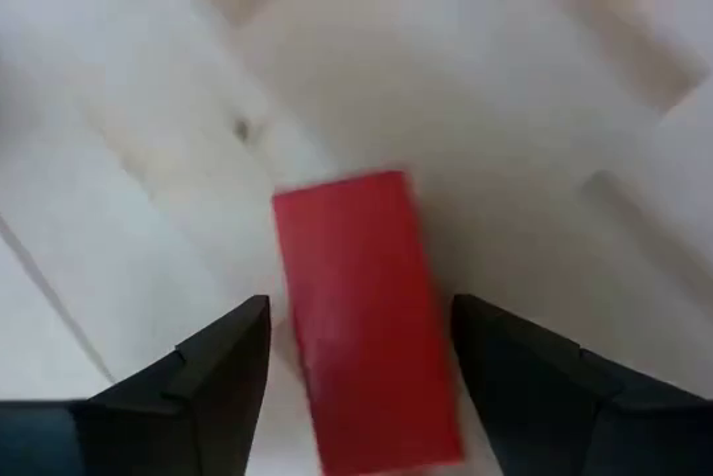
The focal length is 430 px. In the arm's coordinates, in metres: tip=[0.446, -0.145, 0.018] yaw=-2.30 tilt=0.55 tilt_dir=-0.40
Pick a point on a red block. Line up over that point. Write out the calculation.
Red block: pixel (365, 317)
Going straight down, the gripper lands at: (360, 316)
Offset right in the image ≈ 0.004 m
Offset up in the image ≈ 0.000 m
Image right, in the arm's axes = (cos(yaw), sin(yaw)) = (cos(-2.30), sin(-2.30)) = (-0.666, -0.746)
Image up, in the arm's axes = (-sin(yaw), cos(yaw)) = (0.746, -0.666)
Move = offset right × image right + offset up × image up = 0.004 × (-0.666, -0.746) + 0.000 × (0.746, -0.666) = (-0.003, -0.003) m
New position = tip + move = (0.446, -0.145) + (-0.003, -0.003) = (0.443, -0.148) m
Length of the move = √((-0.003)² + (-0.003)²) = 0.004 m
Lined up to begin with (within 0.02 m)? 0.004 < 0.02, so yes
